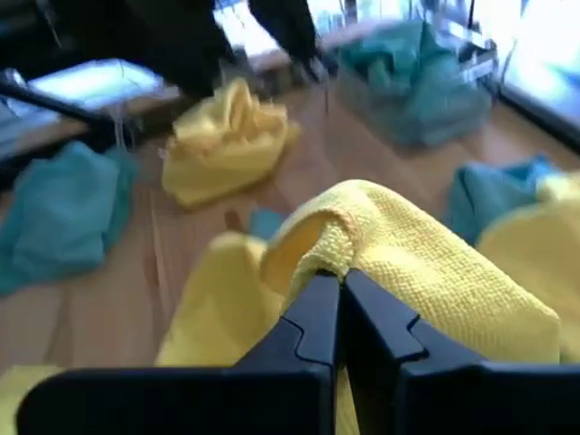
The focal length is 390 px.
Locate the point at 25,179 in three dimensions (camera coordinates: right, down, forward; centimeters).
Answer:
(-34.2, -5.0, 51.9)

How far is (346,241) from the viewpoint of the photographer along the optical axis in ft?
0.378

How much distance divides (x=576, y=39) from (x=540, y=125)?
2.335 m

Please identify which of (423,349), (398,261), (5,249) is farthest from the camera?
(5,249)

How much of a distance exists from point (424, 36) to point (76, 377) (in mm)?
610

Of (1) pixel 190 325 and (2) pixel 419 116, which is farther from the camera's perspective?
(2) pixel 419 116

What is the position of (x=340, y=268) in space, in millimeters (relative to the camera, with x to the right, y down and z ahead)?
(13, 13, 102)

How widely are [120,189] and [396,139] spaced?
14.68 inches

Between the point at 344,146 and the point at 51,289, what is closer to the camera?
the point at 51,289

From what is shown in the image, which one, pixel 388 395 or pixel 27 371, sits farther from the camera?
pixel 27 371

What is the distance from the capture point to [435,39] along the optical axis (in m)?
0.536

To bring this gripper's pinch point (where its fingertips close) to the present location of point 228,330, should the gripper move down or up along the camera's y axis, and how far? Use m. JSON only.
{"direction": "down", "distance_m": 0.078}

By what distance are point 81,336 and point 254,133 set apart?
303mm

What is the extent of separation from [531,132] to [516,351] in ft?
1.496

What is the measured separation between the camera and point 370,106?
52.5 cm

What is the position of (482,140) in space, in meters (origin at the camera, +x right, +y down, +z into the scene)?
(0.246, -0.098, 0.489)

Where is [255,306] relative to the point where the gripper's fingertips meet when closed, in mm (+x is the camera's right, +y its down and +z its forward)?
(-44, 56, 221)

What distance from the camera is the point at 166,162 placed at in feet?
1.609

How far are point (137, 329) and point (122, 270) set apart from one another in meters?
0.089

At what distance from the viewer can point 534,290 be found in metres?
0.298

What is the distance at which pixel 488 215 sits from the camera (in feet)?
1.139

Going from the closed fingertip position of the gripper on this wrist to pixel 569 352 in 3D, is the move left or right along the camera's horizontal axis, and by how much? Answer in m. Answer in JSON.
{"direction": "right", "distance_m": 0.190}

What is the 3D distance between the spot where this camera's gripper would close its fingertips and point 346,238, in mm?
15

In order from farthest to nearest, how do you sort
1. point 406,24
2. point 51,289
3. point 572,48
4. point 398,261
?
point 572,48
point 406,24
point 51,289
point 398,261

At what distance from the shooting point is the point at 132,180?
565mm

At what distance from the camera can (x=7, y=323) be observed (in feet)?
1.452

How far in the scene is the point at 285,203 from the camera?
0.484m
